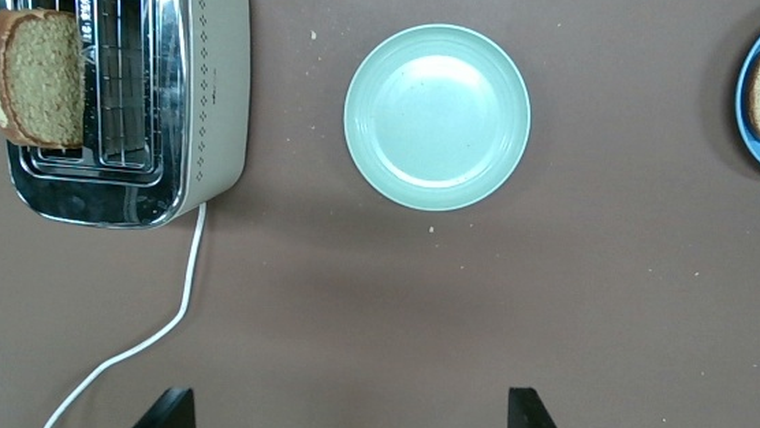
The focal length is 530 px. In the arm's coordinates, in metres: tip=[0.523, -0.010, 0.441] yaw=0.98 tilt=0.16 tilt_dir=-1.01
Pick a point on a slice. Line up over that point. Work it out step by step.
Slice: pixel (32, 56)
Where the gripper would land: (403, 162)
Gap right in the picture ≈ -0.268 m
Gap up in the picture ≈ 0.118 m
Picture right, in the arm's axes = (cos(yaw), sin(yaw)) = (cos(0.98), sin(0.98)) = (0.557, 0.830)
Picture up, in the arm's axes = (-sin(yaw), cos(yaw)) = (-0.830, 0.557)
Move = gap right × picture right + gap up × picture up = -0.268 × (0.557, 0.830) + 0.118 × (-0.830, 0.557) = (-0.247, -0.157) m
Goal = tip + move = (0.523, -0.010) + (-0.247, -0.157) = (0.276, -0.167) m
Length of the move = √((-0.247)² + (-0.157)²) = 0.293 m
Lined up before moving (within 0.02 m)? 0.293 ≥ 0.02, so no
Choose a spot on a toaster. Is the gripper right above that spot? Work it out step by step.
Toaster: pixel (159, 8)
Where the gripper would land: (403, 162)
Gap right in the picture ≈ -0.178 m
Gap up in the picture ≈ 0.152 m
Picture right, in the arm's axes = (cos(yaw), sin(yaw)) = (cos(0.98), sin(0.98)) = (0.557, 0.830)
Picture up, in the arm's axes = (-sin(yaw), cos(yaw)) = (-0.830, 0.557)
Move = gap right × picture right + gap up × picture up = -0.178 × (0.557, 0.830) + 0.152 × (-0.830, 0.557) = (-0.225, -0.063) m
Goal = tip + move = (0.523, -0.010) + (-0.225, -0.063) = (0.298, -0.073) m
Length of the move = √((-0.225)² + (-0.063)²) = 0.234 m
Lined up (within 0.02 m)? 0.234 ≥ 0.02, so no
